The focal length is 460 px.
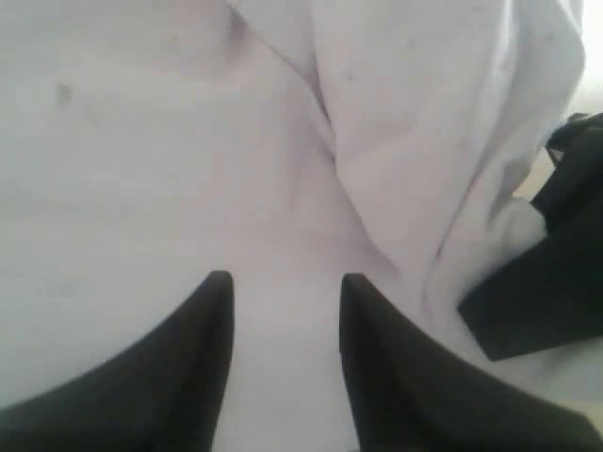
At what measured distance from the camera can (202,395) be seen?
8.3 centimetres

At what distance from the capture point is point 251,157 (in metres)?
0.204

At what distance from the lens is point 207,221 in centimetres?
19.2

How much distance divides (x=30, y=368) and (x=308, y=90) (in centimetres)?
15.9

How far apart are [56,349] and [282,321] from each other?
85mm

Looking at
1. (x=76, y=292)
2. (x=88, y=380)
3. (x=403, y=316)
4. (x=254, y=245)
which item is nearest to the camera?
(x=88, y=380)

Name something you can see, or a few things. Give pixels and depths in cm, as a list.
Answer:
- shirt (188, 141): 19.4 cm

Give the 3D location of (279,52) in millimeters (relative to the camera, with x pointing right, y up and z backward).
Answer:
(-9, 72, -218)

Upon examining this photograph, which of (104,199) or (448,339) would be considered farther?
(448,339)

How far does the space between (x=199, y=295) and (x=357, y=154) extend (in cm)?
13.2

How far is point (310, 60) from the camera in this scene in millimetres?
224

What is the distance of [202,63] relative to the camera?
0.202 metres

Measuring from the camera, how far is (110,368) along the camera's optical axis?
0.070 m

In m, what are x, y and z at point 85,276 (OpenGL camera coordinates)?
(-0.078, -0.026, -0.170)

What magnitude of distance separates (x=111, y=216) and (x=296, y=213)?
0.252 feet

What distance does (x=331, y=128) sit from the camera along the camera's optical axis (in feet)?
0.730

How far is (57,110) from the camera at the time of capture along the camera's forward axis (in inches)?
6.86
